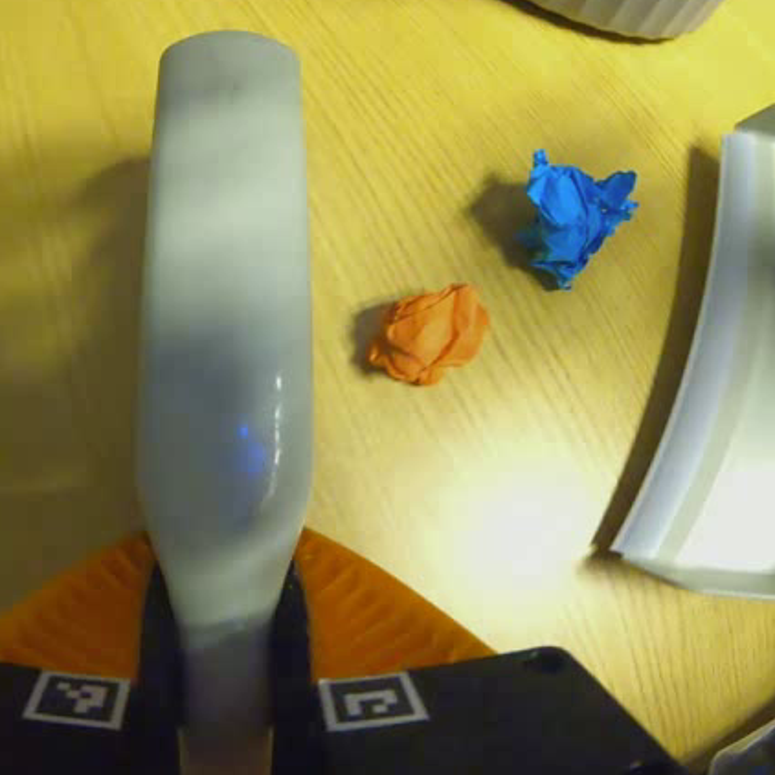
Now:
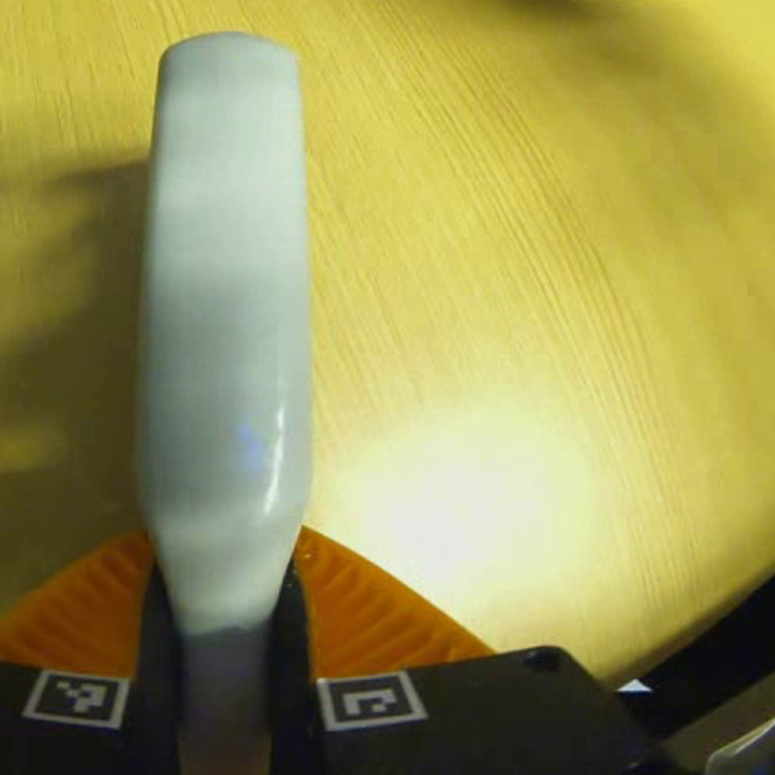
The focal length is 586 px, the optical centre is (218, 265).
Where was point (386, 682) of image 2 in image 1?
on the gripper
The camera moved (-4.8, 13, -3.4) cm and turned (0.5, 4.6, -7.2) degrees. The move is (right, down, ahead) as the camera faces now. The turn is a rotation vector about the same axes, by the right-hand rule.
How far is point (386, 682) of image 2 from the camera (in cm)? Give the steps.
Match in image 1: it moves with the camera, so can't triangulate
Depth ≈ 6.6 cm
